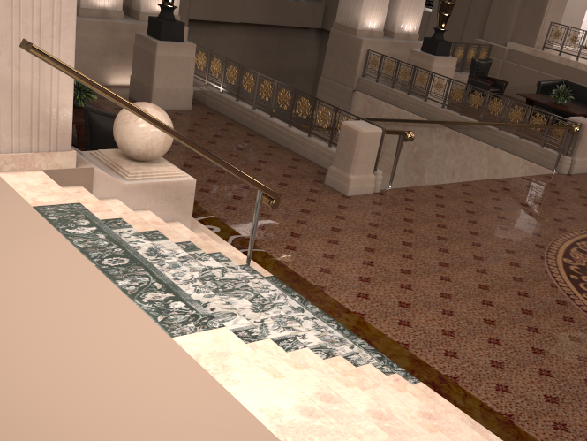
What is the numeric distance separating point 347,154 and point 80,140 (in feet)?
10.4

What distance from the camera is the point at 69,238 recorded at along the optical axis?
476cm

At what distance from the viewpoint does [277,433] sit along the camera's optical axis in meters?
3.26

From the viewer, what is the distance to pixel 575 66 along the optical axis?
17469 mm

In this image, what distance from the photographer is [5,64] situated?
540 cm

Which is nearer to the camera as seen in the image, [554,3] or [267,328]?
[267,328]

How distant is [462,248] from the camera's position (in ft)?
28.3

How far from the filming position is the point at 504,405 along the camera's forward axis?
567 centimetres

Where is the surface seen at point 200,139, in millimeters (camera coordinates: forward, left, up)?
(10842, 1263, 1087)

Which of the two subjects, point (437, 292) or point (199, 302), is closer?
point (199, 302)

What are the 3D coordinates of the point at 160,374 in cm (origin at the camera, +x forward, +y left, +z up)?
(353, 62, -71)

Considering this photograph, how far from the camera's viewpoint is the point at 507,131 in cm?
1493

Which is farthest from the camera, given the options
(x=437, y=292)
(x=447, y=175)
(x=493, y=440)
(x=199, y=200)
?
(x=447, y=175)

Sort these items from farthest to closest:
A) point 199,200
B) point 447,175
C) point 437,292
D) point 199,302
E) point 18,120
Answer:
point 447,175 → point 199,200 → point 437,292 → point 18,120 → point 199,302

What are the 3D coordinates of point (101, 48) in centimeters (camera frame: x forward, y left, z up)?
(1245, 295, 262)

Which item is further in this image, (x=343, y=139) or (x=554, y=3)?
(x=554, y=3)

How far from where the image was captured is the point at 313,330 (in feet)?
17.4

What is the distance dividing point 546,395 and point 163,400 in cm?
365

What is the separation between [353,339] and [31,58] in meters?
3.04

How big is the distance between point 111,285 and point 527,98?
45.4 ft

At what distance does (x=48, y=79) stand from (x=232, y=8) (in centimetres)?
1654

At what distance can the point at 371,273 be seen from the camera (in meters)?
7.55

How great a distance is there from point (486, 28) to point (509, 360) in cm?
1438
